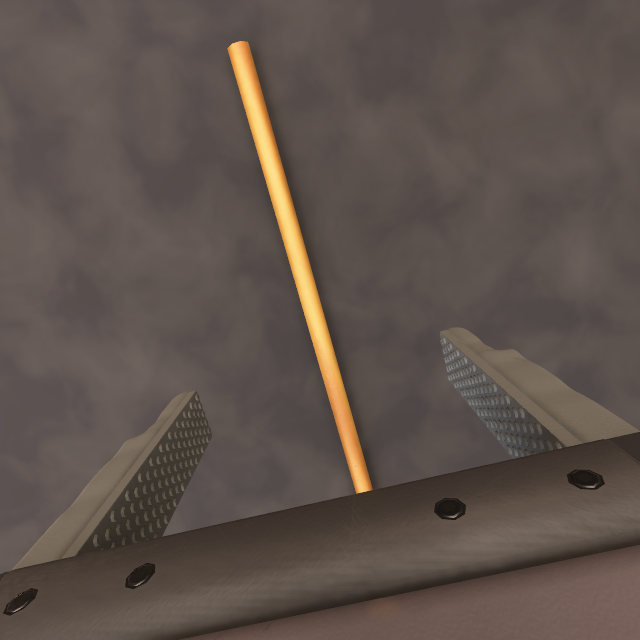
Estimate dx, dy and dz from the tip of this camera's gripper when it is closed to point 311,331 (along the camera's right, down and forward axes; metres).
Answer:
(-0.006, -0.023, 0.060)

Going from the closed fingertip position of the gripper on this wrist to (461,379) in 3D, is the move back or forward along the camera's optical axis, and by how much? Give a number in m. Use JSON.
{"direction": "back", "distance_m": 0.025}

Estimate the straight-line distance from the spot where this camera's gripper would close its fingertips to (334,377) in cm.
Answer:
6.5

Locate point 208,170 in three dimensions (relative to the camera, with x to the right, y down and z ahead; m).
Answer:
(-0.063, -0.085, 0.230)

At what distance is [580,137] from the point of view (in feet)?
0.746

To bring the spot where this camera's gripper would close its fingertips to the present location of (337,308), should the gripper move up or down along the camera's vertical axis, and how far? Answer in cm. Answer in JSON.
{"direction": "up", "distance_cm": 3.7}

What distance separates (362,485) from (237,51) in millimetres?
262

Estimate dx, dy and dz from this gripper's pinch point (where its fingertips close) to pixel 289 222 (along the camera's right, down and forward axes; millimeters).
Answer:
(-18, -84, 43)

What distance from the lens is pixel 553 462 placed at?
0.218ft

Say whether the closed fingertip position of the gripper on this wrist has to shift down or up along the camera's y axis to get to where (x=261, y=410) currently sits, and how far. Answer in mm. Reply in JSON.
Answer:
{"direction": "down", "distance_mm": 30}

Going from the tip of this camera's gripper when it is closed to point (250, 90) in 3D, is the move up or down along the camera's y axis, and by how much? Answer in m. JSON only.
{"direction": "up", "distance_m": 0.149}

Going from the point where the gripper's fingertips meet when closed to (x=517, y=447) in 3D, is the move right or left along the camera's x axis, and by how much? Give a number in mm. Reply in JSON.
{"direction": "right", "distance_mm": 55}

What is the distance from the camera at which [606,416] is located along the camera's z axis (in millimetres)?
91

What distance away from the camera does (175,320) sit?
0.822 feet

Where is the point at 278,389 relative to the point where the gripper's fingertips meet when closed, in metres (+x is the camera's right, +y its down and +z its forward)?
(-0.028, 0.015, 0.078)

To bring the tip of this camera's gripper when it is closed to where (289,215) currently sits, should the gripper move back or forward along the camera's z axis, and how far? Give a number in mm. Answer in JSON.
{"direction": "forward", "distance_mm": 42}

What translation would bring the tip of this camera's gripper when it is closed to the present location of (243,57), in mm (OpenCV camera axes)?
(-40, -164, 24)

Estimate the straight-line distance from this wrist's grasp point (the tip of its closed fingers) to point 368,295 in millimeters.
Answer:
83

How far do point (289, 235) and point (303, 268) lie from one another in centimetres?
2.0
